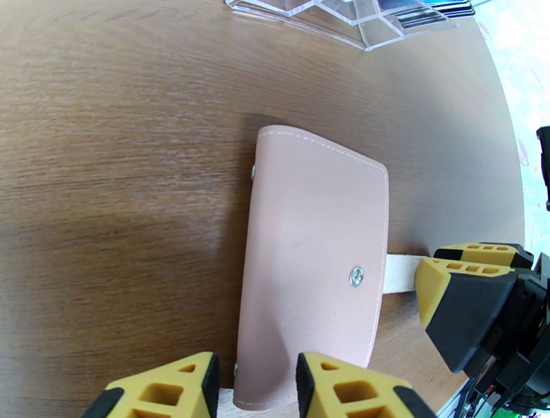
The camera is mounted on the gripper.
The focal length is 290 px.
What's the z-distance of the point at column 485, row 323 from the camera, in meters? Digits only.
0.098
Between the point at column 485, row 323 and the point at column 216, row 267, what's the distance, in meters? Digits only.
0.128
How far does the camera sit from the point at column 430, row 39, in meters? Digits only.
0.201
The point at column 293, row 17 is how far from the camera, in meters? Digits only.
0.123
